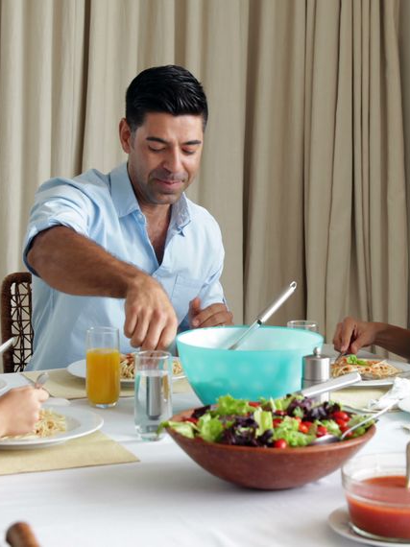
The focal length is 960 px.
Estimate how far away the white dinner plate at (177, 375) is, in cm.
206.8
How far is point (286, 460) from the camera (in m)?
1.242
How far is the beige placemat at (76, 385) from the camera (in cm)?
198.3
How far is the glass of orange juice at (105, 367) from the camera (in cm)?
178.4
